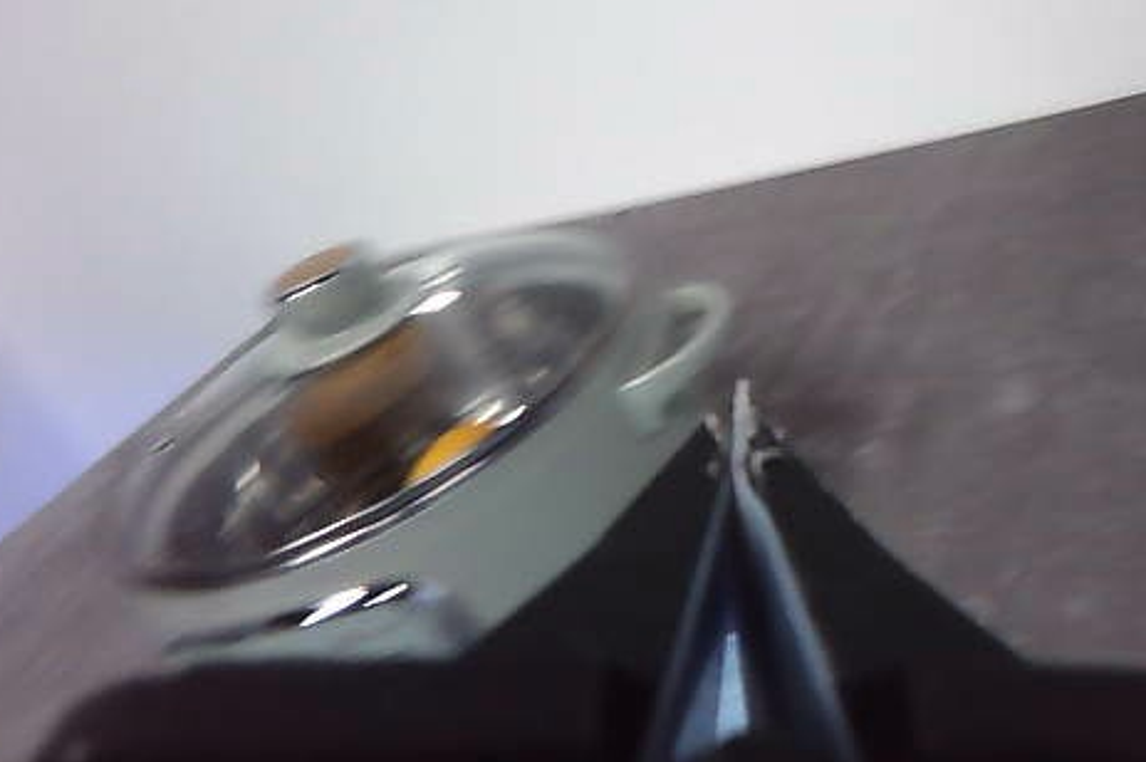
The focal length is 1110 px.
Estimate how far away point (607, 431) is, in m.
0.412
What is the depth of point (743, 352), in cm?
66.0
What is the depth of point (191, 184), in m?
1.144
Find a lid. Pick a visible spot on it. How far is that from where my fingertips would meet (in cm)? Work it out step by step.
Where the fingertips would meet: at (734, 446), depth: about 13.4 cm
Lid: at (394, 372), depth: about 56.6 cm
Ahead = object depth - fingertip depth = 56.6 - 13.4 = 43.2 cm
Right of the fingertips: about -17.2 cm
Down from the fingertips: about 4.6 cm
Distance = sqrt(ahead^2 + right^2 + down^2) = sqrt(43.2^2 + (-17.2)^2 + 4.6^2) = 46.7 cm
